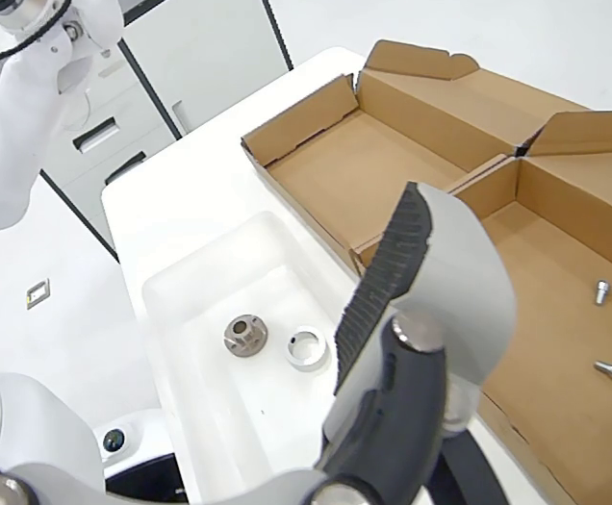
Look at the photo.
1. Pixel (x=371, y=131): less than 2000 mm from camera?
Yes.
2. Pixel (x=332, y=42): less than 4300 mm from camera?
Yes.
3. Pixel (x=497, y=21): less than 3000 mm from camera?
Yes.
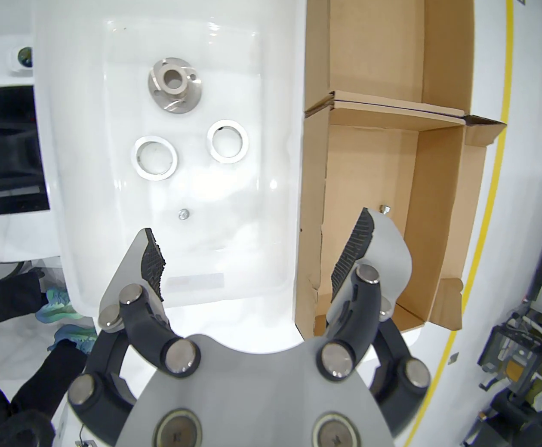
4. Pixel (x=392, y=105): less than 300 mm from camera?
Yes.
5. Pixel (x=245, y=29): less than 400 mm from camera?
Yes.
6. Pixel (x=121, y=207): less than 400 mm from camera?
Yes.
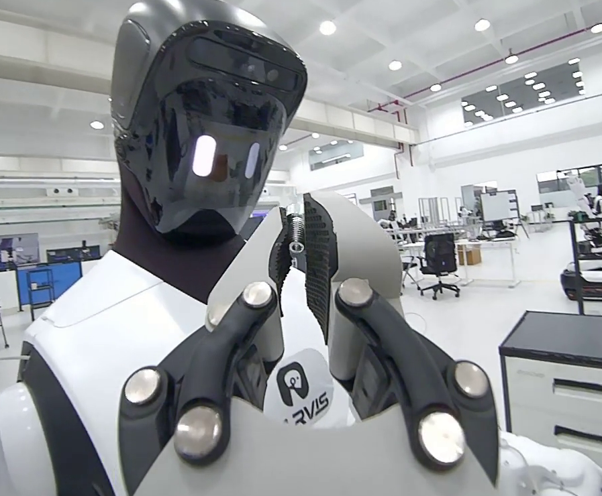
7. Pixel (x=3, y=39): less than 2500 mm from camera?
No.
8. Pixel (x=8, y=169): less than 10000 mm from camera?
Yes.
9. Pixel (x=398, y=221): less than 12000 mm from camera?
Yes.
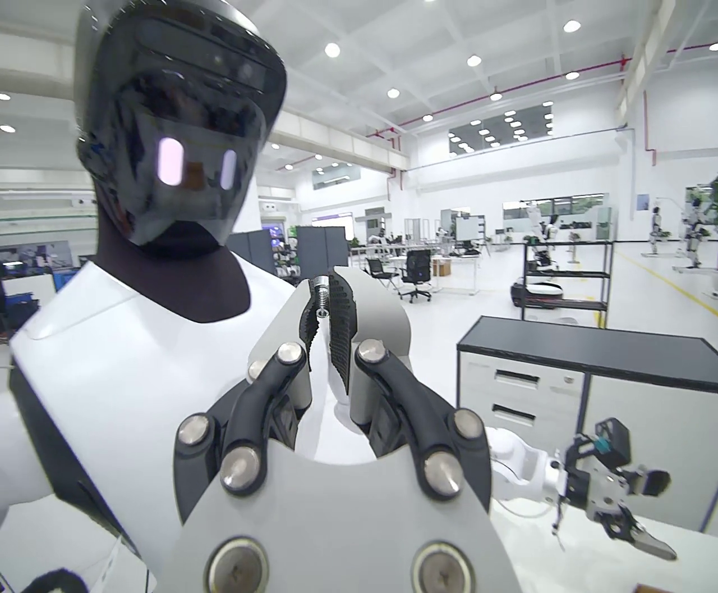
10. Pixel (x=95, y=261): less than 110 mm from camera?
No.
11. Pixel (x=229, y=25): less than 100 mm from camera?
No.
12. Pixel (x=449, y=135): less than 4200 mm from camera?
No.
